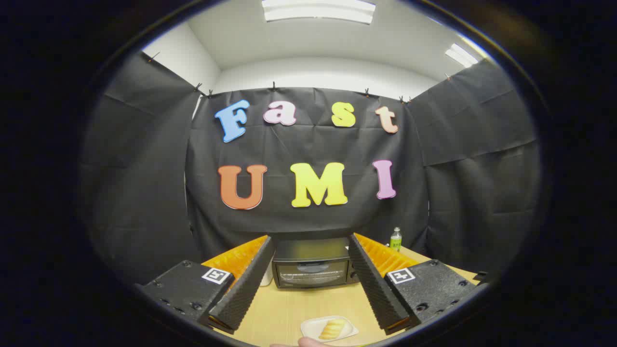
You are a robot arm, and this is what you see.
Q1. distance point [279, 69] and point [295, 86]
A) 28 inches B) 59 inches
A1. A

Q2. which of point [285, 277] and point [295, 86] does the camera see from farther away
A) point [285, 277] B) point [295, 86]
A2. B

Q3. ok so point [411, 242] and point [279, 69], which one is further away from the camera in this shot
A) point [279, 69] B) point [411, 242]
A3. A

